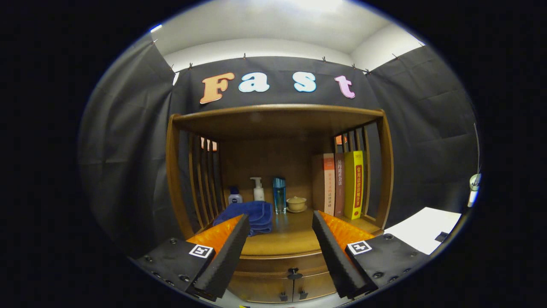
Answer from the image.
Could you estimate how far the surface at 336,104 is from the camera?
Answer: Roughly 1.057m.
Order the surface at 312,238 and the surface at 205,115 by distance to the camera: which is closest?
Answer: The surface at 205,115.
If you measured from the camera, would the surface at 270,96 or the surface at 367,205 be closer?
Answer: The surface at 367,205.
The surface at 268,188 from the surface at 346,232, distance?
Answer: Roughly 0.554m.
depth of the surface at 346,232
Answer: Roughly 0.087m.
